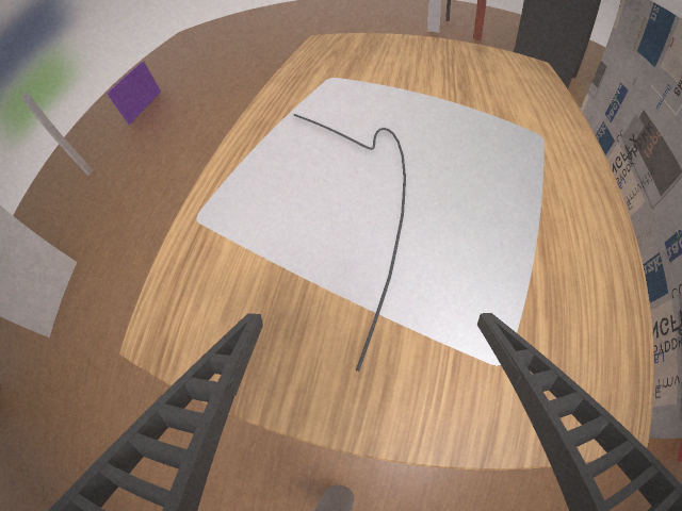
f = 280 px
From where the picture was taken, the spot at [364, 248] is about 25.6 cm away.
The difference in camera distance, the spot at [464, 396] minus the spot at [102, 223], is -104.0 cm.
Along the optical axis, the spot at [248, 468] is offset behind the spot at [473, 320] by 43.3 cm.
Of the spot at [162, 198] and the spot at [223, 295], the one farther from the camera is the spot at [162, 198].
